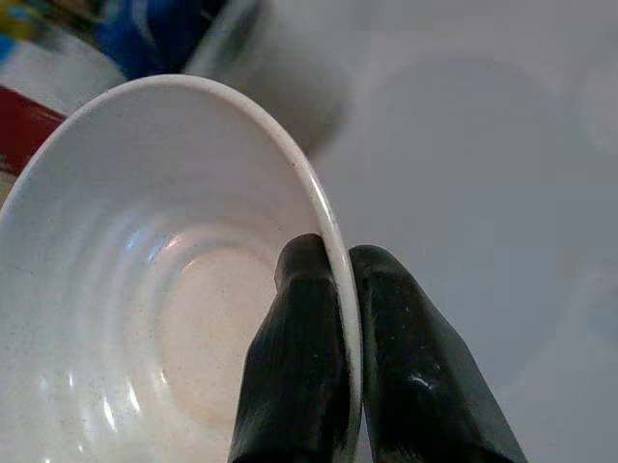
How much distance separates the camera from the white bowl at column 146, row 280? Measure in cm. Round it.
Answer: 16 centimetres, roughly.
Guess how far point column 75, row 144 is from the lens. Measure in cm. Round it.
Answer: About 13 centimetres from the camera.
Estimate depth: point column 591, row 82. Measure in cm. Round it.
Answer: Around 17 centimetres.
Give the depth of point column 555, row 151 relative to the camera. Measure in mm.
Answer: 165 millimetres, roughly.
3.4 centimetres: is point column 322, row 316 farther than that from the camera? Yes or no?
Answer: yes
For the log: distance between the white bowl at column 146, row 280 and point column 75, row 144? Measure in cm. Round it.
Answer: About 6 centimetres apart.
